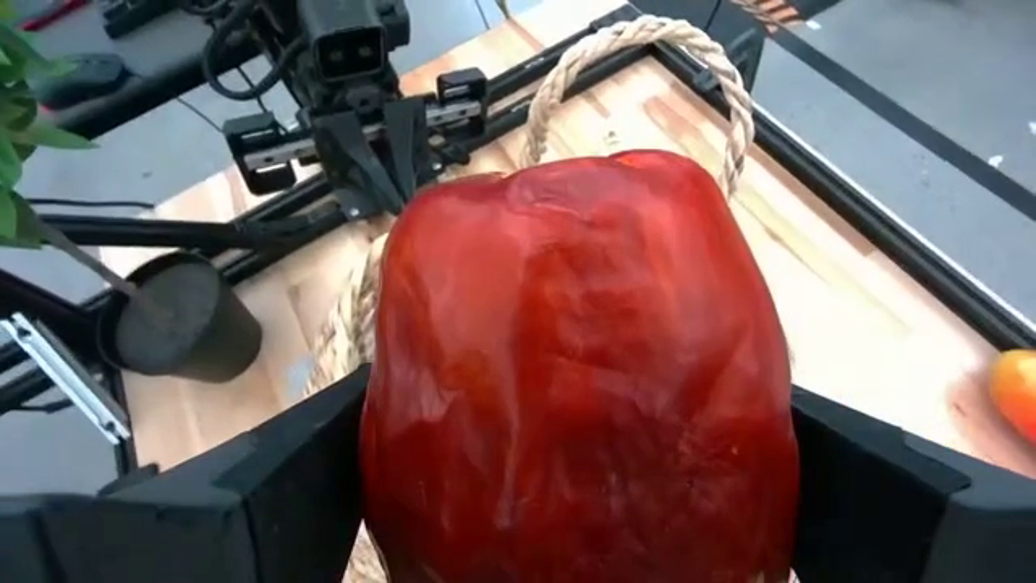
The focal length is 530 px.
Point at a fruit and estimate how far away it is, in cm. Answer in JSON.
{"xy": [580, 452], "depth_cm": 6.9}
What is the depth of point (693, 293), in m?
0.073
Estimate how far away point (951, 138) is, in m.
1.487
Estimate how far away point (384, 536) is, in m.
0.079
